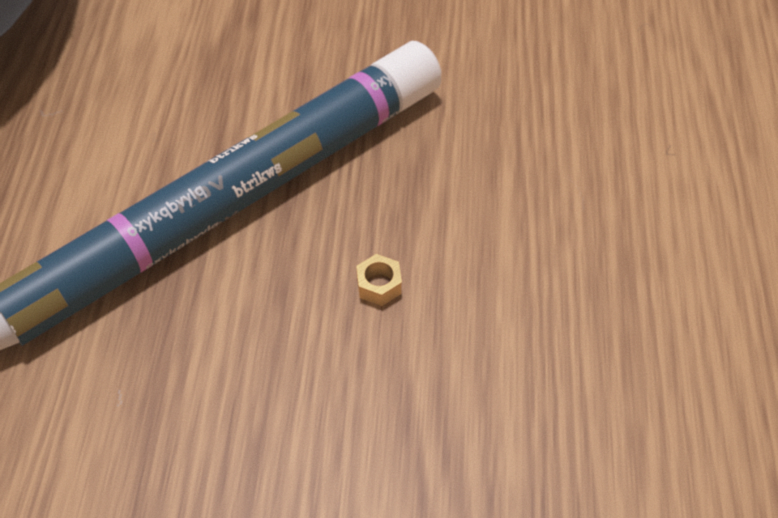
- Measure pixel 418,76 to the nut at 375,269, straight line. No need to be exact.
- 5 cm
- How far does pixel 418,76 lie from the point of view of this shot? No need to be exact.
- 25 cm
- camera to the nut at 375,269 distance pls
No need to be exact.
- 23 cm
- Let me know the depth of pixel 476,110. No need to be exact.
- 26 cm
- How far away does pixel 145,235 sit from the point where this was shot? No need to be exact.
- 22 cm
- Along the viewing direction, how far away is pixel 376,162? No need to be exact.
- 25 cm
